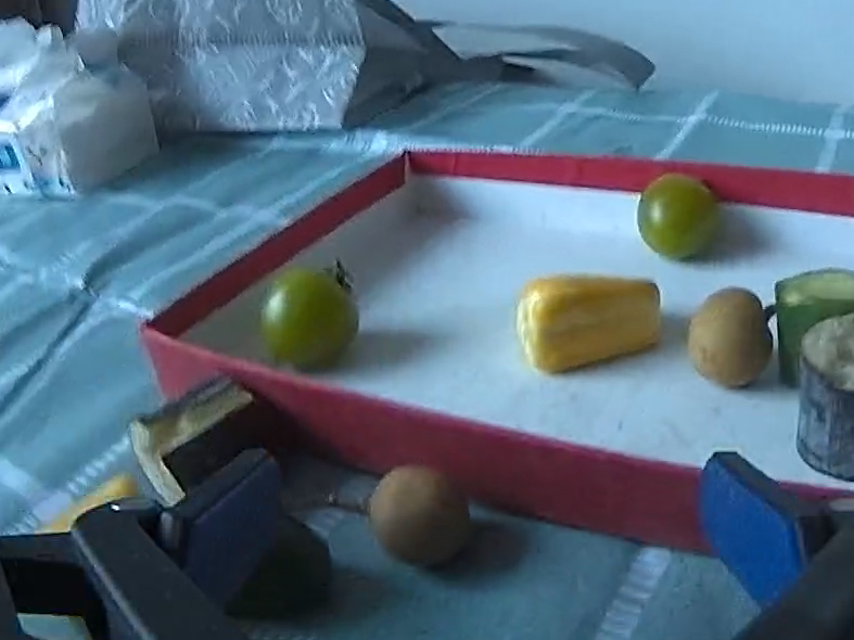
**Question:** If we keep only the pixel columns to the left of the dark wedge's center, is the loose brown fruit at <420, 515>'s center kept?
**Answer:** no

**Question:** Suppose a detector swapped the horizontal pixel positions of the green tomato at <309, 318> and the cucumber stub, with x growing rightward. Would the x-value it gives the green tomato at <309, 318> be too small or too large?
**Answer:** too large

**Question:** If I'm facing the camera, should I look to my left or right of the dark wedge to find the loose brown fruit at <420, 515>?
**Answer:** left

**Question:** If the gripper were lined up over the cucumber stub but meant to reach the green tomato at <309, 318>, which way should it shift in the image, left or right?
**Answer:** left

